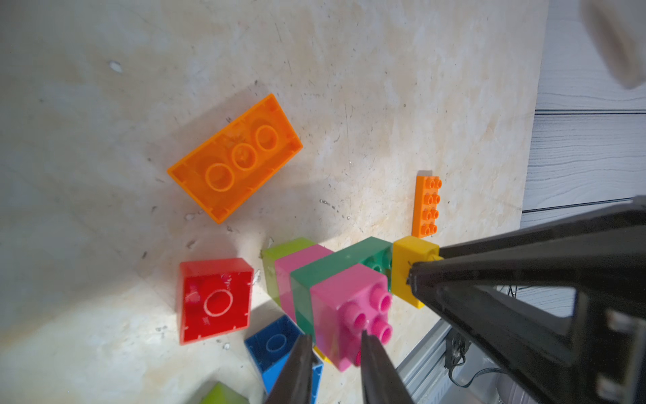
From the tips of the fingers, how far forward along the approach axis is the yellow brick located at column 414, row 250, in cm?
about 3.3 centimeters
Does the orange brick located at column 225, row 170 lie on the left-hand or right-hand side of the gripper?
left
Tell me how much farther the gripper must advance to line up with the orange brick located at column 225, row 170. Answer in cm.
about 4.7 centimeters
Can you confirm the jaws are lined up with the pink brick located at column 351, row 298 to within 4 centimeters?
yes
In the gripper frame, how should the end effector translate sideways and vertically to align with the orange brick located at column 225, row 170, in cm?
5.3 centimeters left, 5.5 centimeters up
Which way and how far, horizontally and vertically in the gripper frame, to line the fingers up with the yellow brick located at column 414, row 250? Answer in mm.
42 millimeters right, 21 millimeters up
